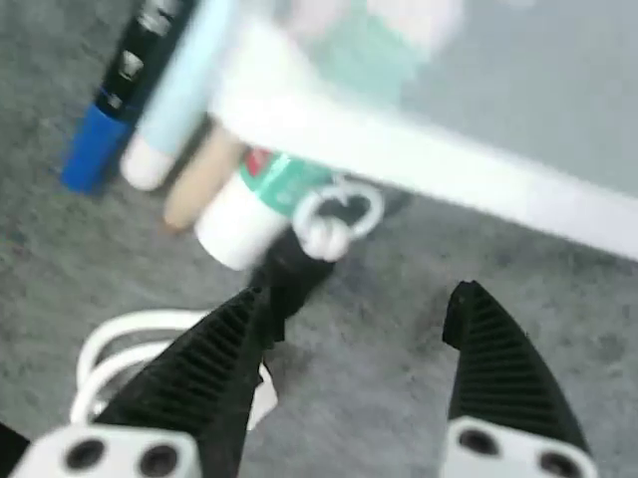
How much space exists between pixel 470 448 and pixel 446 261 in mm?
65

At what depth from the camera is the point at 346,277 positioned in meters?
0.14

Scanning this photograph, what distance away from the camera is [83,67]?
0.11 meters

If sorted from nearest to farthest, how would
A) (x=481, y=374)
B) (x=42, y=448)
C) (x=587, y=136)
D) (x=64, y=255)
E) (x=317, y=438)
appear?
(x=42, y=448)
(x=481, y=374)
(x=587, y=136)
(x=64, y=255)
(x=317, y=438)

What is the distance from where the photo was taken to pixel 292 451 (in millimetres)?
176

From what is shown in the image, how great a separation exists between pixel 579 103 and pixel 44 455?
0.13 meters

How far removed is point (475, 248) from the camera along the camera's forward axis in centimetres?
13.0

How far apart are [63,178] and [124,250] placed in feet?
0.09

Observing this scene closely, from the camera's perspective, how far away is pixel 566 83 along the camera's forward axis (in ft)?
0.35

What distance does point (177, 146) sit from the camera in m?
0.12

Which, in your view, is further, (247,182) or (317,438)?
(317,438)

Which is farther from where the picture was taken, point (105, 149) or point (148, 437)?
point (105, 149)

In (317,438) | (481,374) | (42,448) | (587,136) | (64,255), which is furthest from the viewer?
(317,438)

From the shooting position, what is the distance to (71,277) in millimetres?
143

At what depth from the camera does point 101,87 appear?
0.354 ft

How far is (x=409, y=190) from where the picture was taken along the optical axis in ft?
0.40

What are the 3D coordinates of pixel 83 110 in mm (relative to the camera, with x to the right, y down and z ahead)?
(-60, -32, 118)

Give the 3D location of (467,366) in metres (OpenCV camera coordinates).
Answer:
(0.032, 0.028, 0.094)

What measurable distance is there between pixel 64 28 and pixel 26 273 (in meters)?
0.08

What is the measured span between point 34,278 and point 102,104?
68 millimetres

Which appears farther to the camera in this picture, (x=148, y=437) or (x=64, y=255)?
(x=64, y=255)

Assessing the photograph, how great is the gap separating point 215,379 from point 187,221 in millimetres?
49

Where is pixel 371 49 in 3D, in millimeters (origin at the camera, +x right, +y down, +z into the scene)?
(13, -43, 105)
